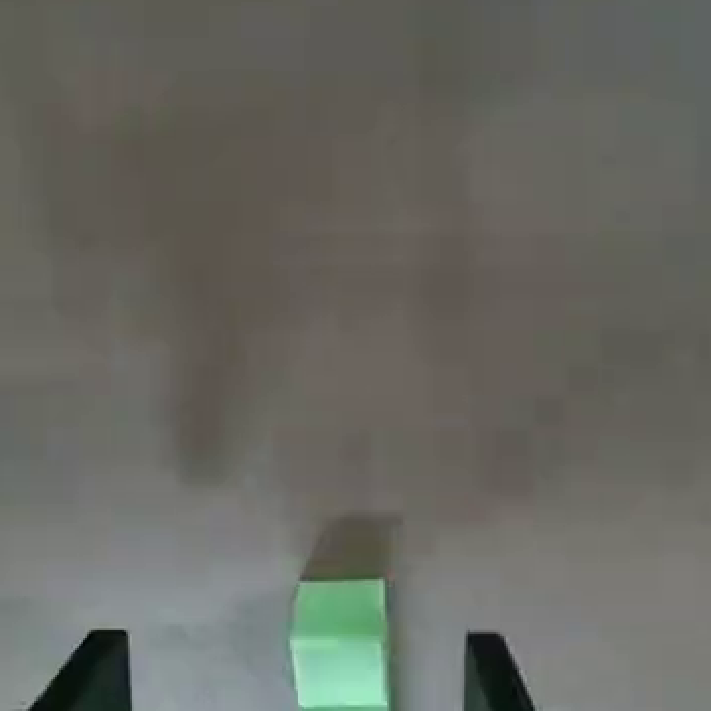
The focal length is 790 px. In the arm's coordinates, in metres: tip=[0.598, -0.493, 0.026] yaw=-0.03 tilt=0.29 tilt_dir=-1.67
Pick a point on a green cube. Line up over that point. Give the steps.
Green cube: pixel (343, 661)
Spot straight below the gripper: (301, 646)
Error right in the image ≈ 0.008 m
Error up in the image ≈ -0.004 m
Image right, in the arm's axes = (cos(yaw), sin(yaw)) = (cos(-0.03), sin(-0.03)) = (1.000, -0.030)
Image up, in the arm's axes = (-sin(yaw), cos(yaw)) = (0.030, 1.000)
Move = error right × image right + error up × image up = 0.008 × (1.000, -0.030) + (-0.004) × (0.030, 1.000) = (0.008, -0.004) m
Target = tip + move = (0.598, -0.493) + (0.008, -0.004) = (0.606, -0.497) m
Length of the move = √(0.008² + (-0.004)²) = 0.009 m
Lined up already (within 0.02 m)? 0.009 < 0.02, so yes
